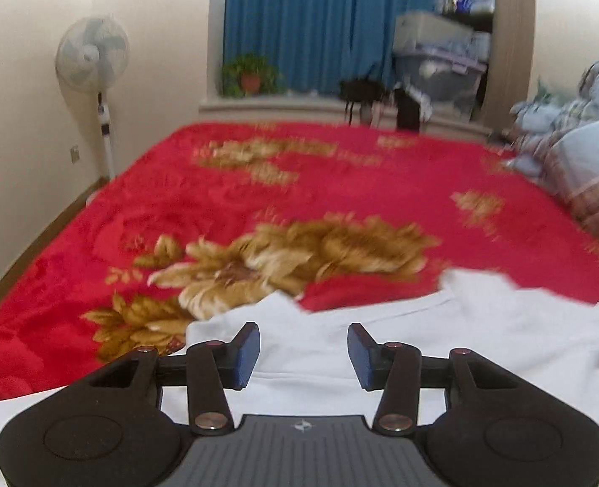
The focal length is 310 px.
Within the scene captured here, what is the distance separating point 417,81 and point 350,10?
809mm

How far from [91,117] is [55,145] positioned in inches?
12.12

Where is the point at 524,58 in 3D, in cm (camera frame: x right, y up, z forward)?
(162.3, 137.3, 154.5)

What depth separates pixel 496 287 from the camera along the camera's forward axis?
1.203 feet

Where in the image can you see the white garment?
[461, 330]

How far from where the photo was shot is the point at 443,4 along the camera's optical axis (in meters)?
1.786

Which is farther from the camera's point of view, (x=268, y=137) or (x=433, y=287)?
(x=268, y=137)

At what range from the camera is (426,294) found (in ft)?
1.252

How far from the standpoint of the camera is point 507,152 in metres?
1.417

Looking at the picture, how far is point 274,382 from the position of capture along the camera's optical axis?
0.804ft

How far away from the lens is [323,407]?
0.748 ft

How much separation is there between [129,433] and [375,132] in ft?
4.697

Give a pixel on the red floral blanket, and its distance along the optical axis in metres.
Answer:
(355, 183), 0.721 metres

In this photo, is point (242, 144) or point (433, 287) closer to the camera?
point (433, 287)

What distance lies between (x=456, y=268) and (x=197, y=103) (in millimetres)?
1746

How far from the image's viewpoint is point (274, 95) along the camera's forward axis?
206.2cm

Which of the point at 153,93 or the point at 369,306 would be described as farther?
the point at 153,93

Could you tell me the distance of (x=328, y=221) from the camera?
538 mm

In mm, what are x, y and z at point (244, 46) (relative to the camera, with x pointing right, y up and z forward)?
(-428, 1517, 2055)
